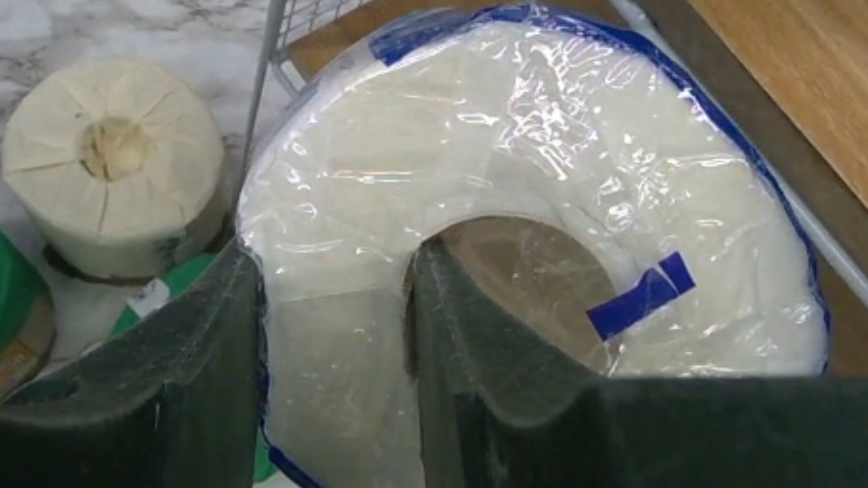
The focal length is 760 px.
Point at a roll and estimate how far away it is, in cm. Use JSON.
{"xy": [112, 146], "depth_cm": 42.3}
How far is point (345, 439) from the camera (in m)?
0.14
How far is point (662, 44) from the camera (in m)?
0.14
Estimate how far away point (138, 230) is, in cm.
39.2
